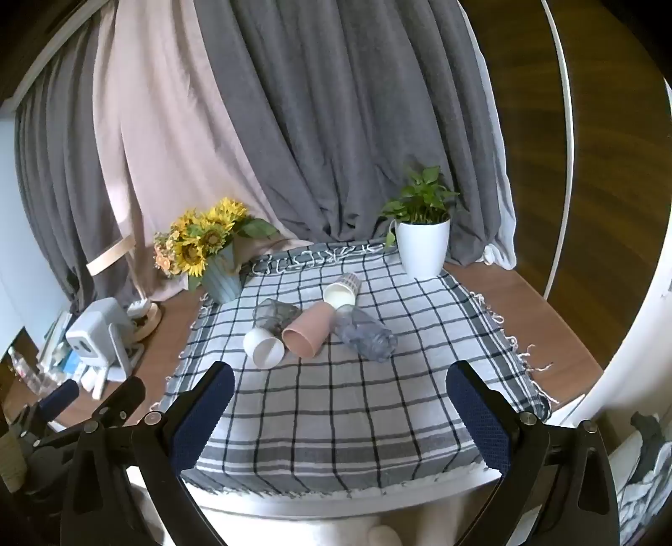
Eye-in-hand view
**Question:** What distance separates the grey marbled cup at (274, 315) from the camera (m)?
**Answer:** 0.556m

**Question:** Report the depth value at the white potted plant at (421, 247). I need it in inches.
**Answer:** 23.1in

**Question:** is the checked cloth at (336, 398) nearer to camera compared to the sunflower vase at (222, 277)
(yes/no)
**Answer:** Yes

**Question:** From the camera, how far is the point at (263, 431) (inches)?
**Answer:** 14.2in

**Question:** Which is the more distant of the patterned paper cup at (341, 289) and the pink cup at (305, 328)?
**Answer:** The patterned paper cup

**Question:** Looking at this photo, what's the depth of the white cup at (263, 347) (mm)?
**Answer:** 454mm

